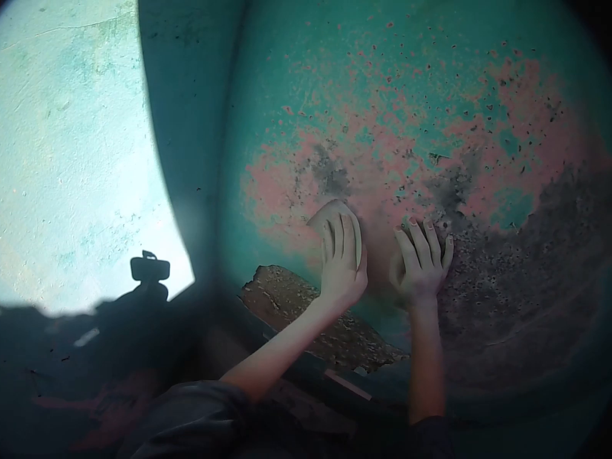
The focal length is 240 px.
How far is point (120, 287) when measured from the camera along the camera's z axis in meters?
0.34

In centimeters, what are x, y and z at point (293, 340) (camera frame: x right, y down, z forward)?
(-1.6, 16.8, 33.0)

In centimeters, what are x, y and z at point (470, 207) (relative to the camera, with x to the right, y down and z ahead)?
(23.6, -3.3, 27.5)

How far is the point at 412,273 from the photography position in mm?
336

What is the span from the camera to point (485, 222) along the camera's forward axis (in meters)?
0.27

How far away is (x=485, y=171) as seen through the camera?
23.4 cm

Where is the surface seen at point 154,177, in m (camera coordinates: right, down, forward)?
(-0.241, -0.086, 0.316)

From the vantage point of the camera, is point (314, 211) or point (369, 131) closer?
point (369, 131)

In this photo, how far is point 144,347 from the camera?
0.54 m

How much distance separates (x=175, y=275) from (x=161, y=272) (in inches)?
3.21

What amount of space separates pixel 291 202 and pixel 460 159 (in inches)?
12.48

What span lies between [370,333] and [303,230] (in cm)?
36.1

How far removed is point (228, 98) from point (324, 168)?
0.23 meters

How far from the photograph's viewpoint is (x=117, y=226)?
273mm

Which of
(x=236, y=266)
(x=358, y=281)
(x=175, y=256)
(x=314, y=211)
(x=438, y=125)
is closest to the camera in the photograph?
(x=438, y=125)

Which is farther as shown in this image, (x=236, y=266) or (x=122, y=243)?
(x=236, y=266)

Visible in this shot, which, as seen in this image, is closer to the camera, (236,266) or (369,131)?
(369,131)

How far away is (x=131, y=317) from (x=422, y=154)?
668mm

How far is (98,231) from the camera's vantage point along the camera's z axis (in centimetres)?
23.6

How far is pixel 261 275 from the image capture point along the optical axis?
71.7 centimetres

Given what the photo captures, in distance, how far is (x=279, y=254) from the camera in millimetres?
583

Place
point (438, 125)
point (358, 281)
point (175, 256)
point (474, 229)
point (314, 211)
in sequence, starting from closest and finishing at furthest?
point (438, 125), point (474, 229), point (358, 281), point (314, 211), point (175, 256)

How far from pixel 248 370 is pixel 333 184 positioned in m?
0.32
